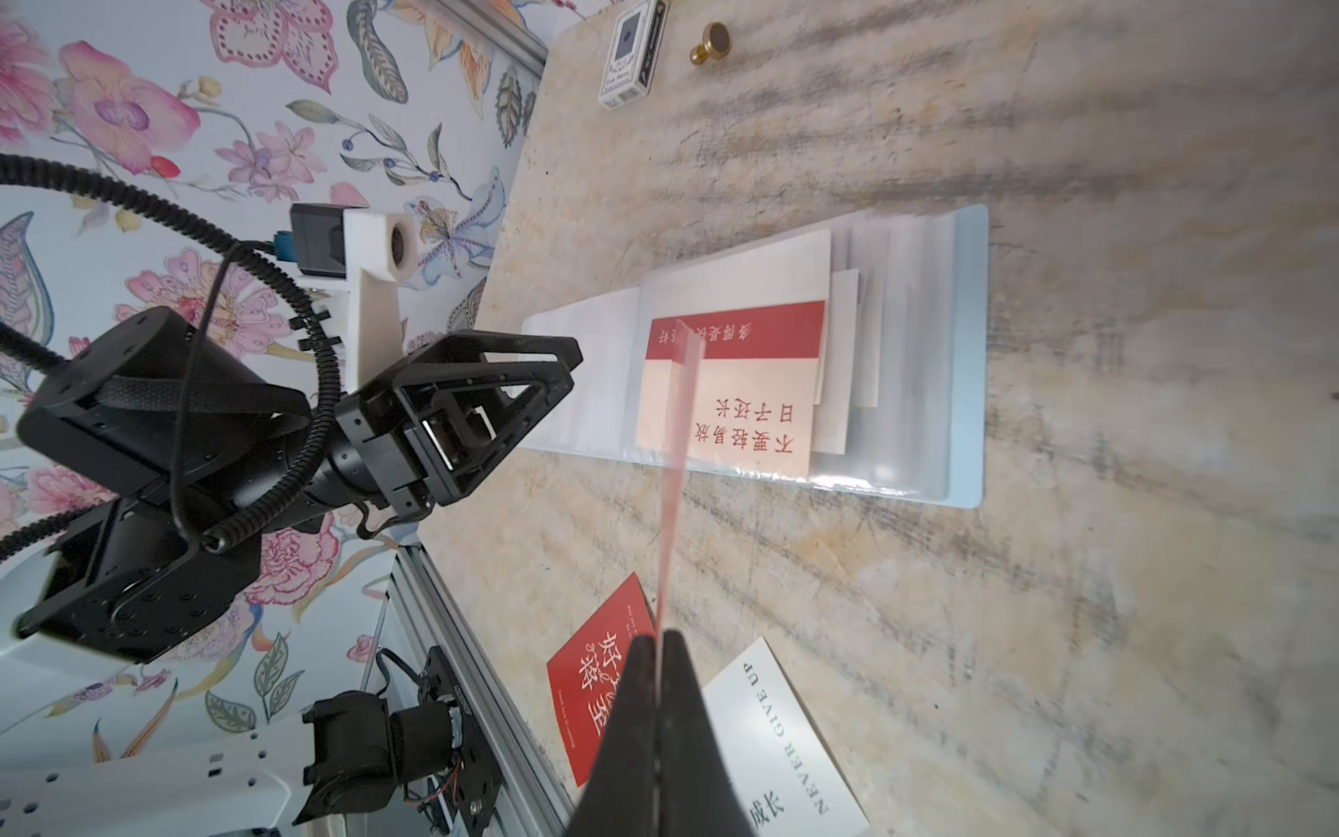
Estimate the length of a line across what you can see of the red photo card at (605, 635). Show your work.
Physical span ~ 15.0 cm
Endpoints: (562, 734), (634, 573)
Span in pixels = sqrt((634 - 562)**2 + (734 - 573)**2) = 176 px
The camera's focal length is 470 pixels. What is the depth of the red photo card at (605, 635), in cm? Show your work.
Distance = focal length * physical span / span in pixels = 470 * 15.0 / 176 = 40.1 cm
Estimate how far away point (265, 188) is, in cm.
55.8
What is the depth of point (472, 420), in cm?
23.6
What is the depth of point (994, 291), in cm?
23.5
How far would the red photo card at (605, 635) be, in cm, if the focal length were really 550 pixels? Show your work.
Distance = focal length * physical span / span in pixels = 550 * 15.0 / 176 = 46.9 cm
